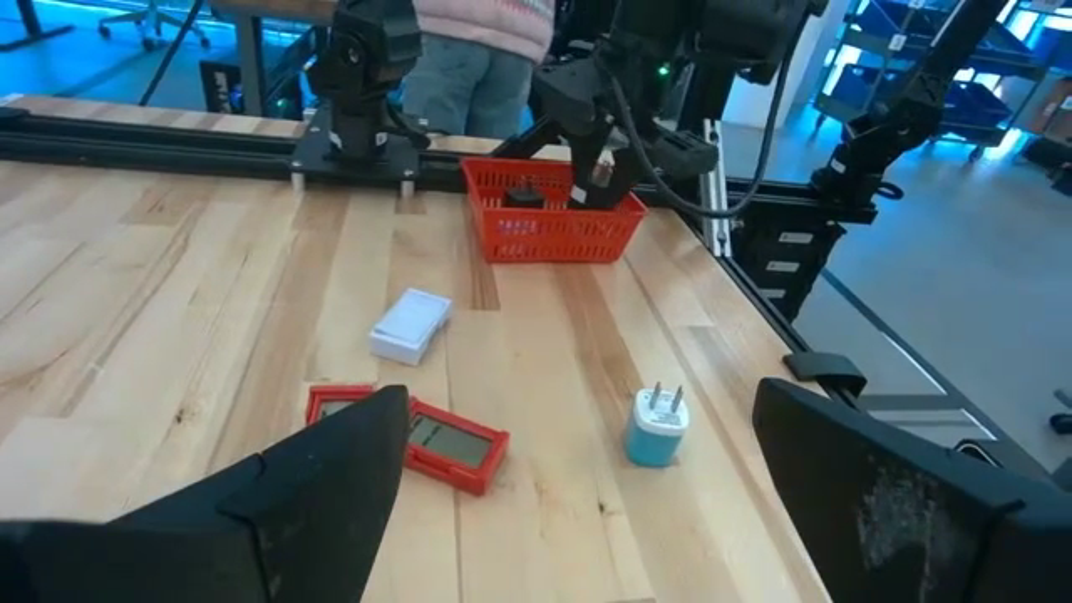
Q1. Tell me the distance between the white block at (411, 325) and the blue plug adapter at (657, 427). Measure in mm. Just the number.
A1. 173

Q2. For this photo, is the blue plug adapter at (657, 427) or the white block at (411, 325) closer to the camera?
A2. blue plug adapter

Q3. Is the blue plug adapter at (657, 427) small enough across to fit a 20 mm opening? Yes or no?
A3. no

